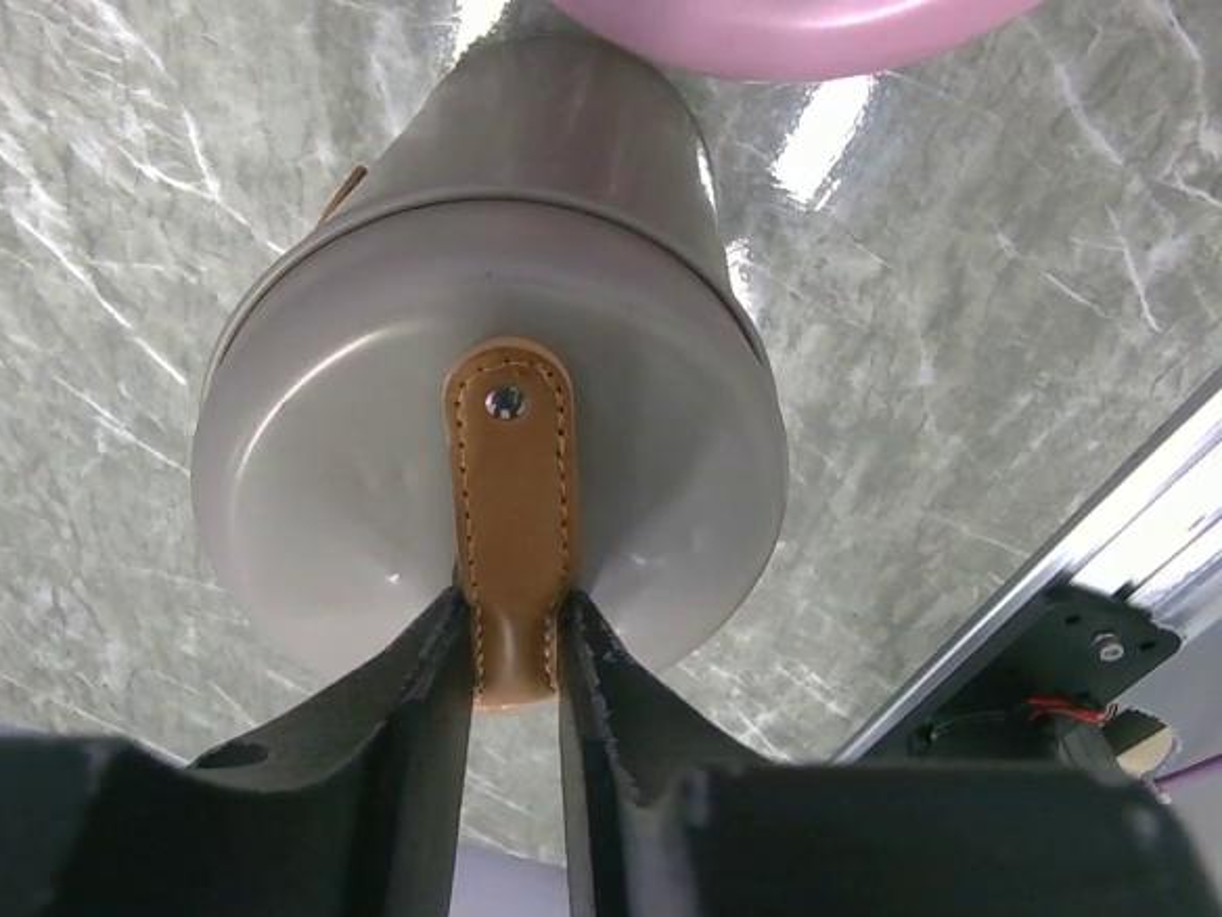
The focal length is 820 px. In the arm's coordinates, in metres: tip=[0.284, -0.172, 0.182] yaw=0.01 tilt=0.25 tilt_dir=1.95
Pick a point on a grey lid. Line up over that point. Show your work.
Grey lid: pixel (323, 476)
Going straight down, the gripper lands at: (517, 605)
Error right in the image ≈ -0.032 m
Error up in the image ≈ 0.025 m
Image right, in the arm's axes = (cos(yaw), sin(yaw)) = (cos(0.01), sin(0.01)) = (1.000, 0.010)
Image up, in the arm's axes = (-sin(yaw), cos(yaw)) = (-0.010, 1.000)
Move = error right * image right + error up * image up = -0.032 * (1.000, 0.010) + 0.025 * (-0.010, 1.000) = (-0.032, 0.025) m
Goal = tip + move = (0.284, -0.172) + (-0.032, 0.025) = (0.252, -0.147) m
Length of the move = sqrt((-0.032)^2 + 0.025^2) = 0.041 m
Lined up to begin with (within 0.02 m)? 0.041 >= 0.02, so no
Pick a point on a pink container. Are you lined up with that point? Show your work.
Pink container: pixel (750, 40)
Going straight down, the gripper lands at: (517, 605)
Error right in the image ≈ 0.030 m
Error up in the image ≈ 0.090 m
Image right, in the arm's axes = (cos(yaw), sin(yaw)) = (cos(0.01), sin(0.01)) = (1.000, 0.010)
Image up, in the arm's axes = (-sin(yaw), cos(yaw)) = (-0.010, 1.000)
Move = error right * image right + error up * image up = 0.030 * (1.000, 0.010) + 0.090 * (-0.010, 1.000) = (0.029, 0.090) m
Goal = tip + move = (0.284, -0.172) + (0.029, 0.090) = (0.313, -0.082) m
Length of the move = sqrt(0.029^2 + 0.090^2) = 0.095 m
Lined up (within 0.02 m)? 0.095 >= 0.02, so no
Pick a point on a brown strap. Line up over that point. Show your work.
Brown strap: pixel (507, 388)
Going straight down, the gripper lands at: (517, 605)
Error right in the image ≈ 0.000 m
Error up in the image ≈ 0.046 m
Image right, in the arm's axes = (cos(yaw), sin(yaw)) = (cos(0.01), sin(0.01)) = (1.000, 0.010)
Image up, in the arm's axes = (-sin(yaw), cos(yaw)) = (-0.010, 1.000)
Move = error right * image right + error up * image up = 0.000 * (1.000, 0.010) + 0.046 * (-0.010, 1.000) = (0.000, 0.046) m
Goal = tip + move = (0.284, -0.172) + (0.000, 0.046) = (0.284, -0.126) m
Length of the move = sqrt(0.000^2 + 0.046^2) = 0.046 m
Lined up to begin with (within 0.02 m)? 0.046 >= 0.02, so no
